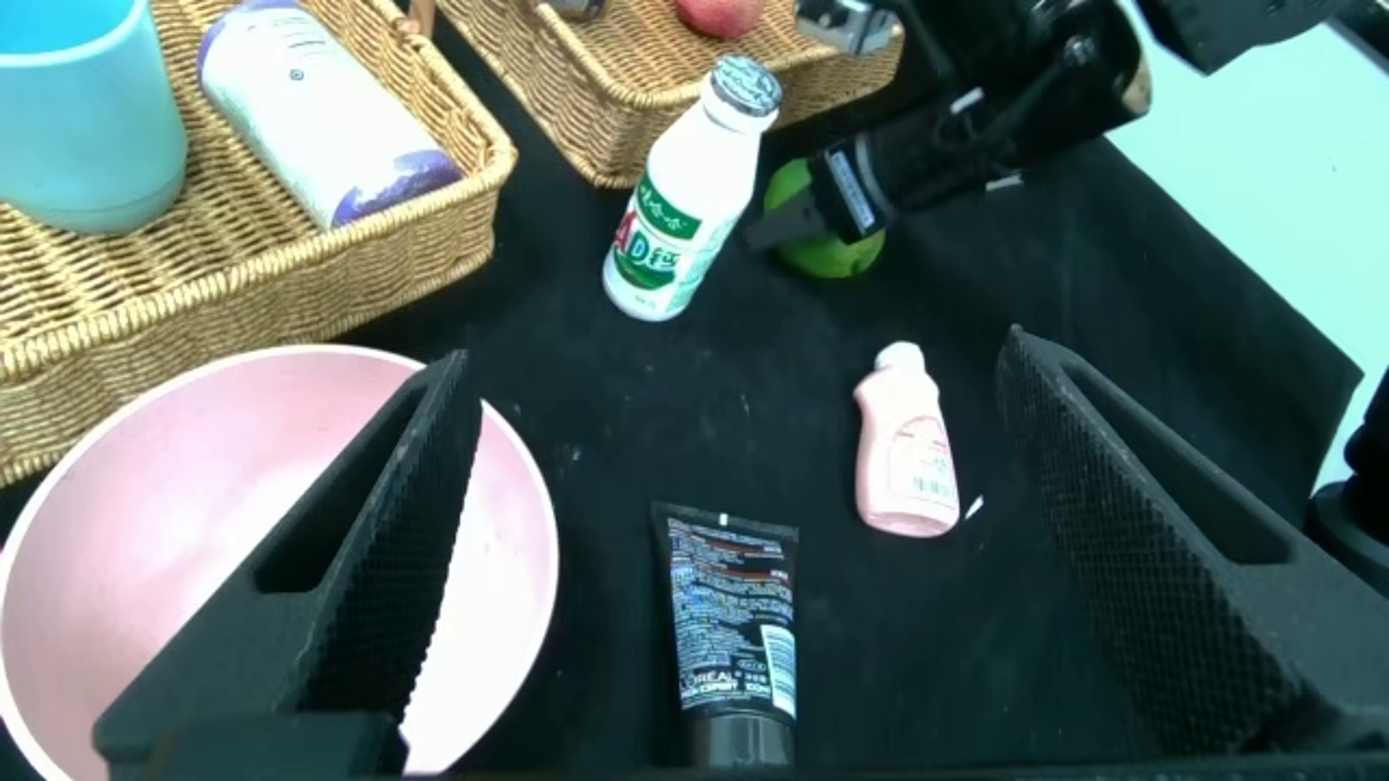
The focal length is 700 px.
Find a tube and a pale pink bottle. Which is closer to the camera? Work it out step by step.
Tube: pixel (725, 554), depth ≈ 31.9 cm
Pale pink bottle: pixel (908, 497), depth ≈ 35.4 cm
Compare the depths: 31.9 < 35.4
Answer: tube
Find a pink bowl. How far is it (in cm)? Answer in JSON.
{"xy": [176, 484], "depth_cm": 23.5}
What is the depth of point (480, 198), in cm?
31.2
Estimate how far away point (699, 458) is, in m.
0.352
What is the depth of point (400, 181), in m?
0.301
